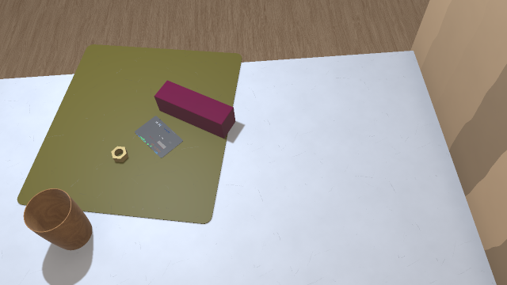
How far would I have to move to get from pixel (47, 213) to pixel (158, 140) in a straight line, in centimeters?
22.8 centimeters

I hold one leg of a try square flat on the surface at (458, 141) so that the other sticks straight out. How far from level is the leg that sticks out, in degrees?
0°

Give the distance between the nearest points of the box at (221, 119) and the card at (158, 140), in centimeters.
1.4 centimeters

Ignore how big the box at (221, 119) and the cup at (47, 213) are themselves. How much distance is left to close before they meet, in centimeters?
24.2 centimeters

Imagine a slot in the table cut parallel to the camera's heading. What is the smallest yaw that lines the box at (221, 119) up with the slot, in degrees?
58°

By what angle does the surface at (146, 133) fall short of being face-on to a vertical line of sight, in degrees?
0°

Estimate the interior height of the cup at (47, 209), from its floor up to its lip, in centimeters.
9.8 centimeters

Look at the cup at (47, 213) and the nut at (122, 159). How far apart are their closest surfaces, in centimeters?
11.3 centimeters

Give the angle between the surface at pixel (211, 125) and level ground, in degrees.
90°

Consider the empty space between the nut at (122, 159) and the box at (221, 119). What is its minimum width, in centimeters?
10.5 centimeters

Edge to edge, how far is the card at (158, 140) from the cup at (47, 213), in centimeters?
16.3 centimeters

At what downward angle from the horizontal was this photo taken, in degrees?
58°

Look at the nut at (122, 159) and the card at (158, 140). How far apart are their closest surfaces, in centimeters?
3.5 centimeters

